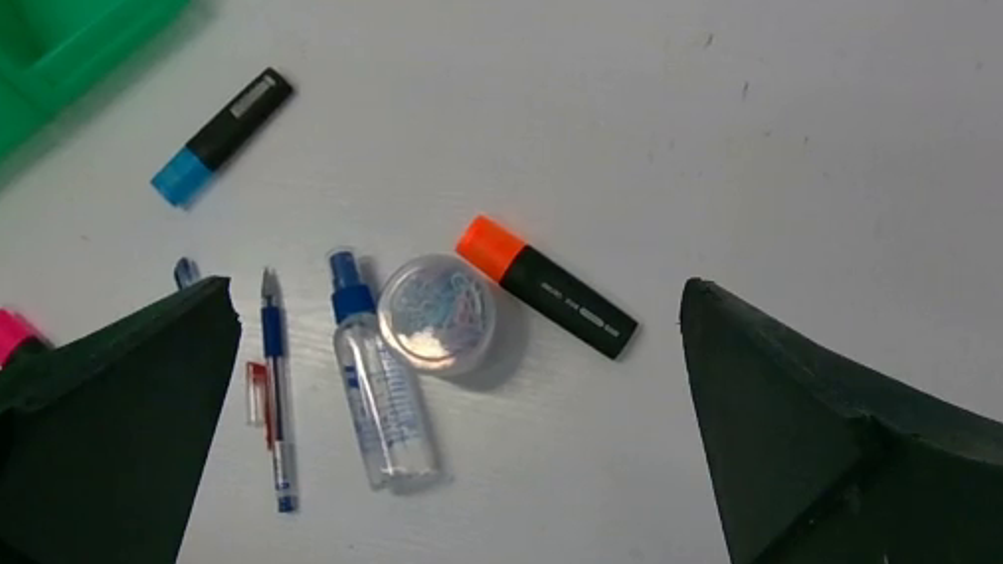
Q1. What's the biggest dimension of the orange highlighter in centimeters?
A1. It comes to about 10.4 cm.

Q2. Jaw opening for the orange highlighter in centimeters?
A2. 2.5 cm, roughly.

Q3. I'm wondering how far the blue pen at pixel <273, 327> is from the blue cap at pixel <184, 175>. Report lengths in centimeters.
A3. Around 11.4 cm.

